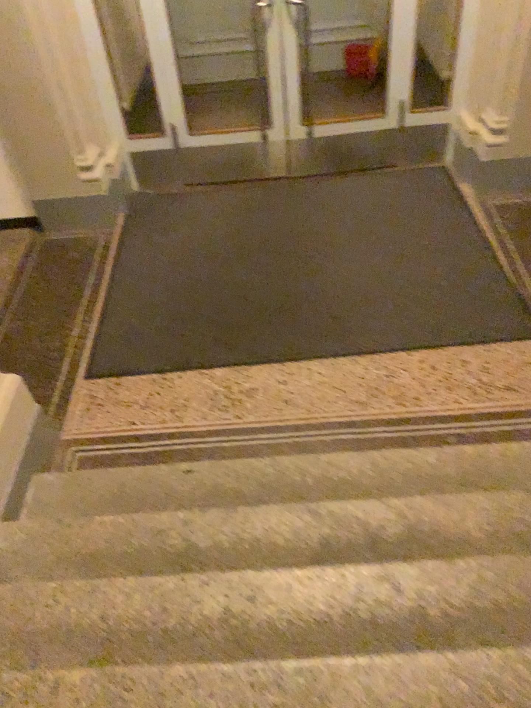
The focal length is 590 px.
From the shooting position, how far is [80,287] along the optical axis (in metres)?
3.91

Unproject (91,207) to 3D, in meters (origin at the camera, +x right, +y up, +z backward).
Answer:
(-1.26, 1.01, -4.28)

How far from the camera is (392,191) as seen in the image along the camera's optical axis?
4414mm

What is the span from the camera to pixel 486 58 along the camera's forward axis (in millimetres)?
3955

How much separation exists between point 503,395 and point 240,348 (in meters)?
1.40

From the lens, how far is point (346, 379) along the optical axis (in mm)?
3084

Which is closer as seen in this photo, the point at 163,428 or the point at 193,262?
the point at 163,428

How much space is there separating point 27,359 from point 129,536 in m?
1.58

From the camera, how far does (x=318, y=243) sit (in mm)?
4004

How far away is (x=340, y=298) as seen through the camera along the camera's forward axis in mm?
3539

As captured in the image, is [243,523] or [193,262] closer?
[243,523]

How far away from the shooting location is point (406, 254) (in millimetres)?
3816

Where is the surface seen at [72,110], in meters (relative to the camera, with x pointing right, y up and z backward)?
(-1.25, 1.53, -3.81)

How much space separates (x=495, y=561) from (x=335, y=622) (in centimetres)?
59

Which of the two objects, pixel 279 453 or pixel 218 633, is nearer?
pixel 218 633

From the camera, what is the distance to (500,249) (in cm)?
377

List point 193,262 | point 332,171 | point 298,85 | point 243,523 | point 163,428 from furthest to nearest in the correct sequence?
point 332,171 → point 298,85 → point 193,262 → point 163,428 → point 243,523

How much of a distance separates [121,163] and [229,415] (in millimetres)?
2301

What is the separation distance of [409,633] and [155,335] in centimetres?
226

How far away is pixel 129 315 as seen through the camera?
3.63 metres

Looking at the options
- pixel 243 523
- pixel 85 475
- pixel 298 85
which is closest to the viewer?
pixel 243 523

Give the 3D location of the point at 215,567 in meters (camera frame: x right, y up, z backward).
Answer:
(-0.17, -0.76, -2.04)

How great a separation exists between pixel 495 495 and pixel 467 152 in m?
2.88
